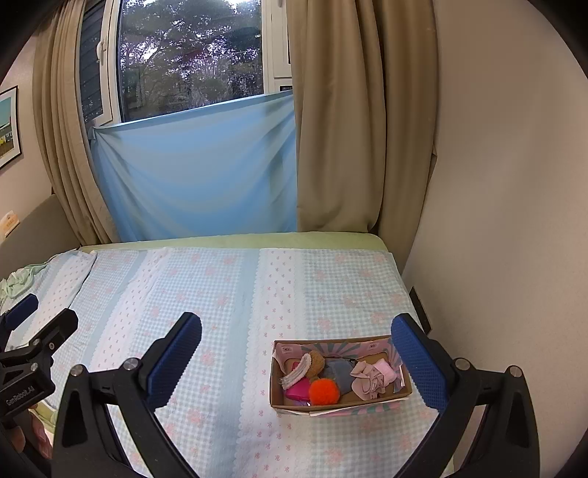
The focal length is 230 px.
How far is the surface at x=175, y=88 away from the surface at x=166, y=382 in meters? Leave out the unit.
1.21
Give a pixel on the bed, and its distance along the optical axis in meters.
x=221, y=294, 0.72 m
Where in the image can you see a cardboard box?
x=330, y=405
From this vantage point, how far off is the surface at x=219, y=254 in meters? Leave out the unit.
0.87
please estimate depth for the grey-blue cloth at pixel x=340, y=371
In meters, please. Leave out the unit.
0.45
